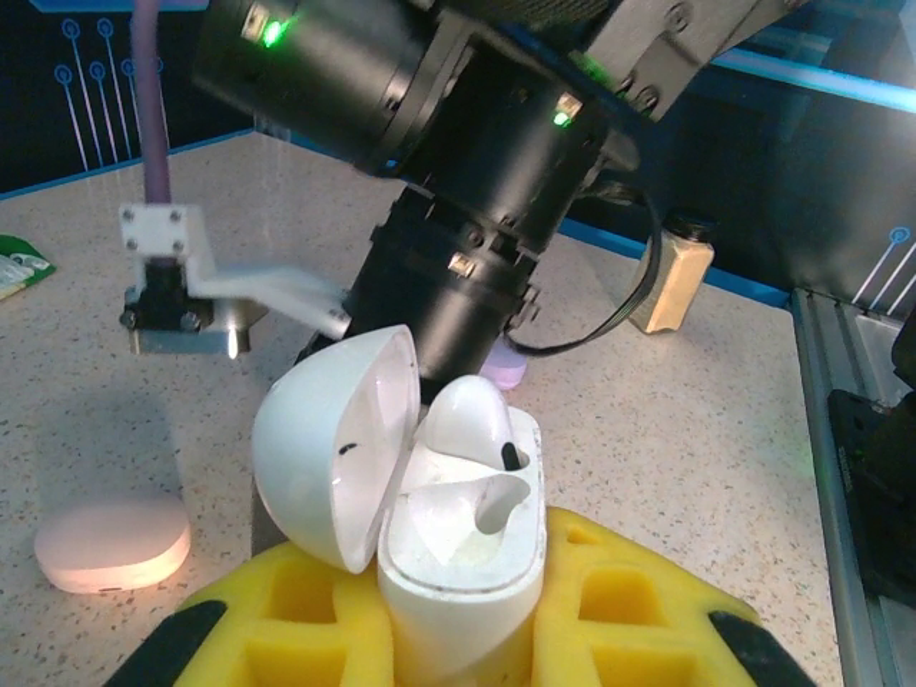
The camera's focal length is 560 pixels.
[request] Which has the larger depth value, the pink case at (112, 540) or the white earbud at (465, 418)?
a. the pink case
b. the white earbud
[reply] a
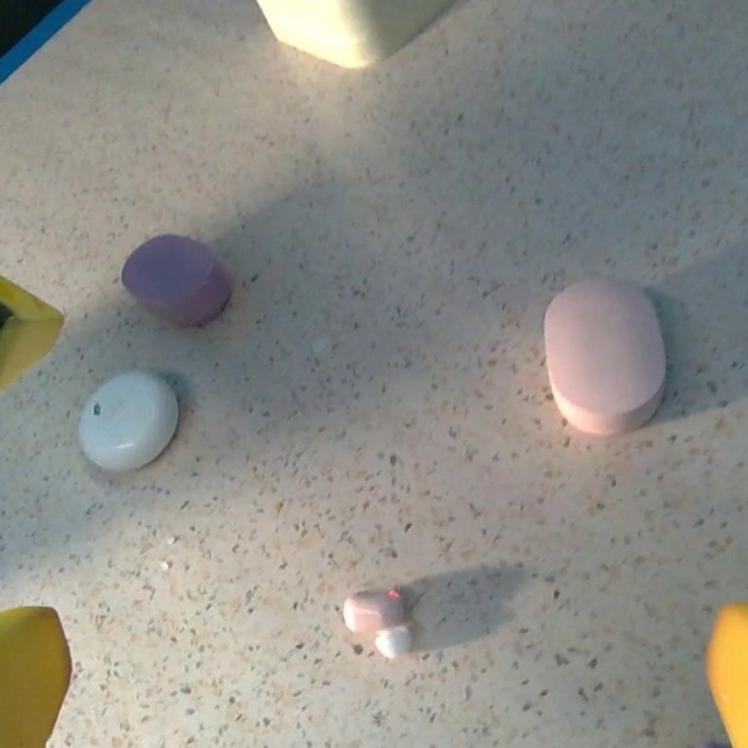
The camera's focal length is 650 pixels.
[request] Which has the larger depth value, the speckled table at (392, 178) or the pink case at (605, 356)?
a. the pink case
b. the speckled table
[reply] b
